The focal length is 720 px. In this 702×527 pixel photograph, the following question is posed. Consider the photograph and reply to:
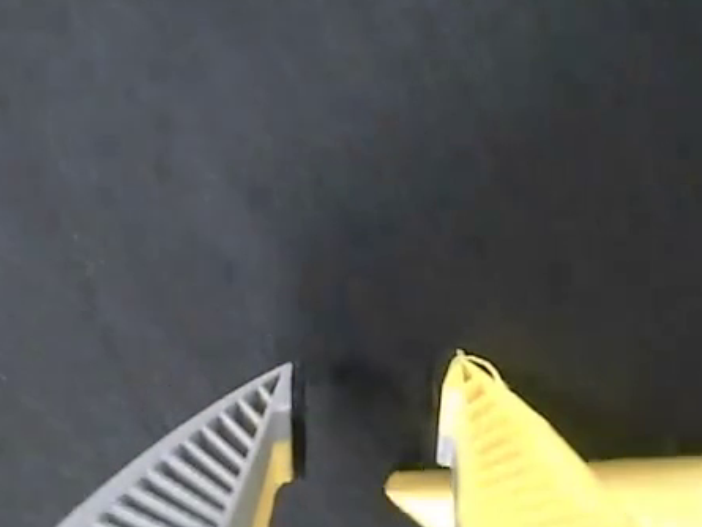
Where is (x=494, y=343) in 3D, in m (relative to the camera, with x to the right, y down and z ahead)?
(0.024, 0.013, 0.119)

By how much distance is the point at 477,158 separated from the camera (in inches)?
4.52

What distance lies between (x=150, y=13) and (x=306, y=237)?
45mm

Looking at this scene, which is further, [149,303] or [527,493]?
[149,303]

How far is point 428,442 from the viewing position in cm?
12.4

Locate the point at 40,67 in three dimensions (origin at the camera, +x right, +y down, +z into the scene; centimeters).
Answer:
(-5.4, -3.4, 12.4)

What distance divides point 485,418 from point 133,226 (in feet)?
0.22

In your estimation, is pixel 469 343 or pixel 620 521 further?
pixel 469 343

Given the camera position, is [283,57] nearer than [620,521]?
No

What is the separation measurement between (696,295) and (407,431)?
51mm

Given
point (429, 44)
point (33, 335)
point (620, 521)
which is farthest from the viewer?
point (33, 335)

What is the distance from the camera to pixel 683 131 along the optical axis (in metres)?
0.11

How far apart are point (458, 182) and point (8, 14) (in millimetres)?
82

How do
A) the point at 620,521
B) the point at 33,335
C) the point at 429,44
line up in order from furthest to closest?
the point at 33,335, the point at 429,44, the point at 620,521

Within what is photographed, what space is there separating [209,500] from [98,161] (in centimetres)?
6.4

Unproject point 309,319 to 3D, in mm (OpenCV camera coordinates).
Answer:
(-7, 10, 124)

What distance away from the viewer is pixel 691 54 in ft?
0.35

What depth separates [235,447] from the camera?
0.350 ft

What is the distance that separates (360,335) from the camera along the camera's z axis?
123 mm

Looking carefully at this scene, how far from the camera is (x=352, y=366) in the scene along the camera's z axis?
0.407 ft

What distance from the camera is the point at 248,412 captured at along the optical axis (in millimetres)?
111

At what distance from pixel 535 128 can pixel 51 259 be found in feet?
0.29

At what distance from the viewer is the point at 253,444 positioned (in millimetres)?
105
